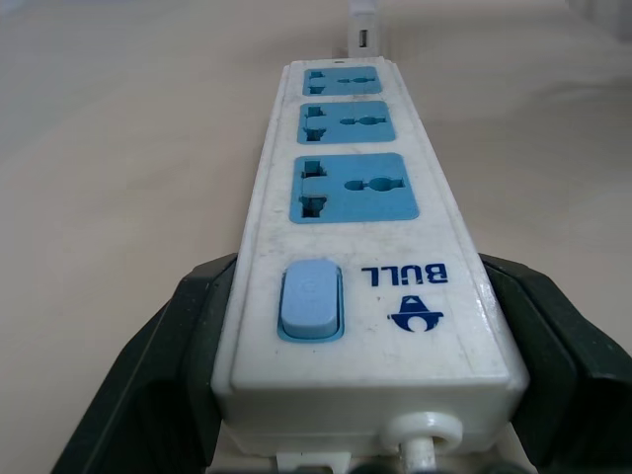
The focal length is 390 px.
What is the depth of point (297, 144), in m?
0.128
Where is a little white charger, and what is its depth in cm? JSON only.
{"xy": [360, 30], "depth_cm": 24.6}
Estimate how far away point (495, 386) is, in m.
0.064
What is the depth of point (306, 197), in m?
0.104
